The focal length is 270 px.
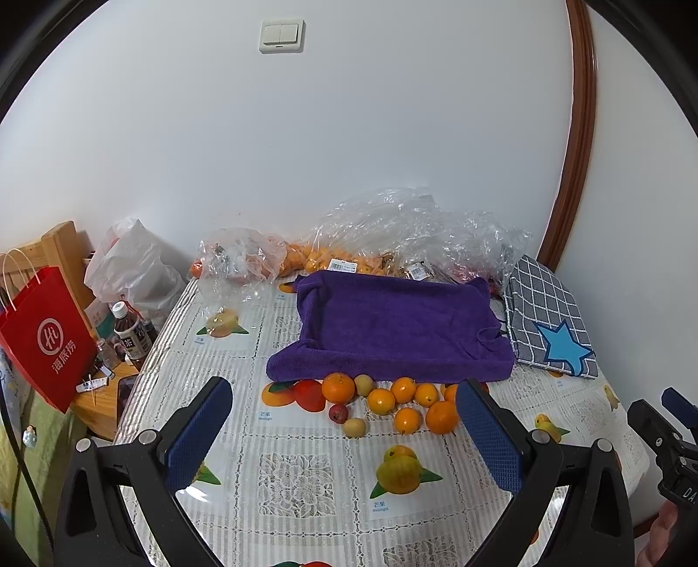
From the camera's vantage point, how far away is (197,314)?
1.382 ft

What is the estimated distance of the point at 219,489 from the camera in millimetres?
210

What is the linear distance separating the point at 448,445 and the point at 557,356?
30.3 centimetres

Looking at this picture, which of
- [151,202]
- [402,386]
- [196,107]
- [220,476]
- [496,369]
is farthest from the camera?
[151,202]

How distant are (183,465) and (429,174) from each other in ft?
2.130

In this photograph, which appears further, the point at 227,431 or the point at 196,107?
the point at 196,107

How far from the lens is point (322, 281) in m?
0.478

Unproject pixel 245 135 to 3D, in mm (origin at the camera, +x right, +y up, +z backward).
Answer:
(-213, 357, -468)

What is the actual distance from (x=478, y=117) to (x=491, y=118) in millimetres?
39

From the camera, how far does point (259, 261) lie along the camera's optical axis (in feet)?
1.557

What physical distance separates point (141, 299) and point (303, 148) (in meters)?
0.484

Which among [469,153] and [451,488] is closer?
[451,488]

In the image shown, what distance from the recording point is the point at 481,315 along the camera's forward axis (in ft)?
1.535

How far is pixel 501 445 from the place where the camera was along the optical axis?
66mm

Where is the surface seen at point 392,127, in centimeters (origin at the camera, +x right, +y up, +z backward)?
(10.3, 37.8, -48.4)

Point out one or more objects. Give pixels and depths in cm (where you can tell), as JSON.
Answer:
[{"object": "red paper bag", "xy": [44, 335]}, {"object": "purple towel", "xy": [392, 327], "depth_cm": 44.6}, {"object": "blue star", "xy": [564, 349], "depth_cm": 40.1}, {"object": "small red fruit", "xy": [337, 412], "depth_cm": 29.7}]

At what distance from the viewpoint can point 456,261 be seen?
0.553 m

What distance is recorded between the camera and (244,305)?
459 millimetres
